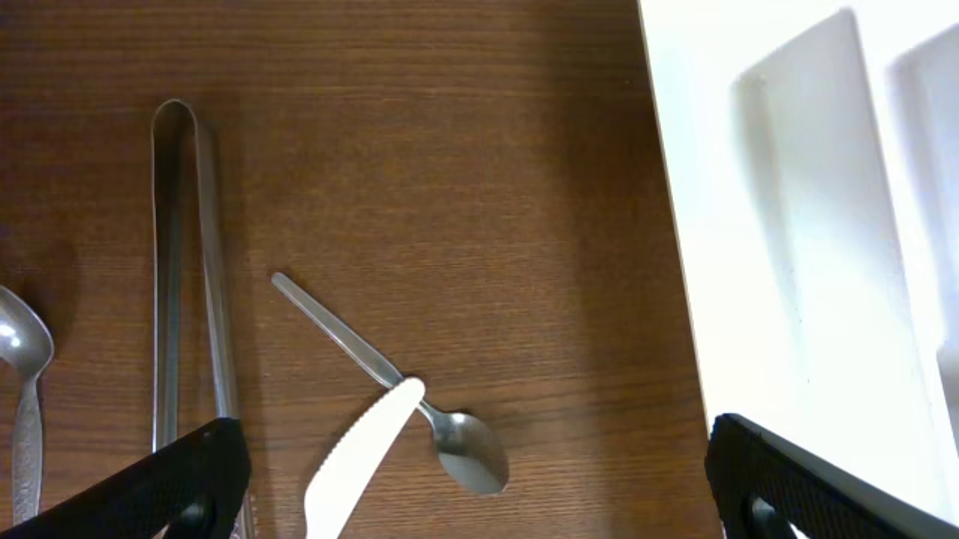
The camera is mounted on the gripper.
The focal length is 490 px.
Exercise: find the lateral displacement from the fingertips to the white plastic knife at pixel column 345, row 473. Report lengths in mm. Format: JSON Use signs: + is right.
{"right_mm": -60}
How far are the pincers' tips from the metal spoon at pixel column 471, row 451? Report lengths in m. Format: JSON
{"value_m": 0.125}
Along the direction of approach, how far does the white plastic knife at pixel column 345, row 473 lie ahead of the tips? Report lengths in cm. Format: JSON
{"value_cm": 8.4}
